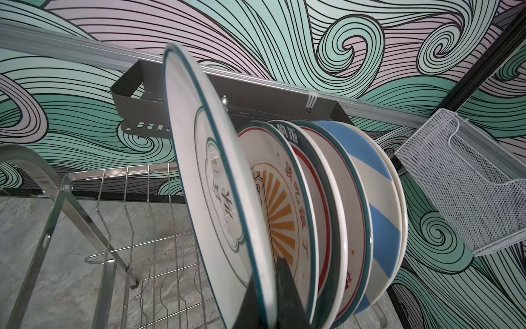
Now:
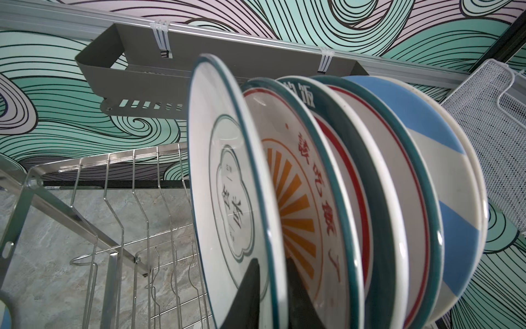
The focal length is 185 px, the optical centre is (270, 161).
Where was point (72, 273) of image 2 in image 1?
[58, 283]
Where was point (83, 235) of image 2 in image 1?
[90, 238]
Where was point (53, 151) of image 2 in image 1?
[56, 160]
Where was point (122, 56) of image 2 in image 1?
[141, 85]
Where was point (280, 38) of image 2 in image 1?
[275, 79]
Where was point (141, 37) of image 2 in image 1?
[160, 72]
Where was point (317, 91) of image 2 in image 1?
[296, 131]
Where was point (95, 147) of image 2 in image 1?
[98, 160]
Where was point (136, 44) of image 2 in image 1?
[154, 76]
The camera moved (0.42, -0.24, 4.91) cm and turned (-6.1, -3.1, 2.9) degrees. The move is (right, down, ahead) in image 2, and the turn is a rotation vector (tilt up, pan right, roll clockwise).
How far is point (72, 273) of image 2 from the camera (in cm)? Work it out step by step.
Same point in image 1: (58, 283)
Lens distortion: small, but non-square pixels can throw off triangulation
Estimated depth ≈ 38.7 cm
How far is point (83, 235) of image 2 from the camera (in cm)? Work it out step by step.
Same point in image 1: (90, 238)
Lens distortion: small, but non-square pixels can throw off triangulation
Estimated depth ≈ 24.1 cm
